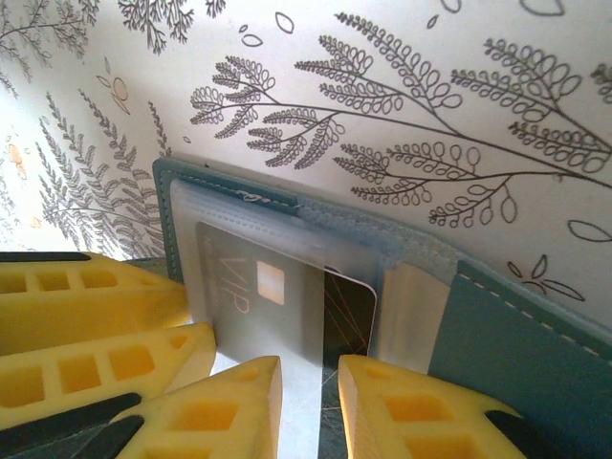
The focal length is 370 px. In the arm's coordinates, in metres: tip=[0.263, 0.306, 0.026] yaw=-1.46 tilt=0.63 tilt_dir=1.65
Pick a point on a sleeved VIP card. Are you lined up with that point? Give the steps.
Sleeved VIP card: at (249, 287)
Spot straight below the gripper: (322, 361)
Gap right in the image ~ -0.024 m
Gap up in the image ~ 0.015 m
Image right, in the arm's axes = (cos(yaw), sin(yaw)) = (cos(-1.46), sin(-1.46)) = (0.111, -0.994)
Image up, in the arm's axes = (-sin(yaw), cos(yaw)) = (0.994, 0.111)
Move = gap right * image right + gap up * image up = -0.024 * (0.111, -0.994) + 0.015 * (0.994, 0.111) = (0.012, 0.026) m
New position = tip + move = (0.263, 0.306) + (0.012, 0.026) = (0.275, 0.332) m
Length of the move = sqrt(0.012**2 + 0.026**2) = 0.029 m
Lined up (within 0.02 m)? 0.029 >= 0.02, so no
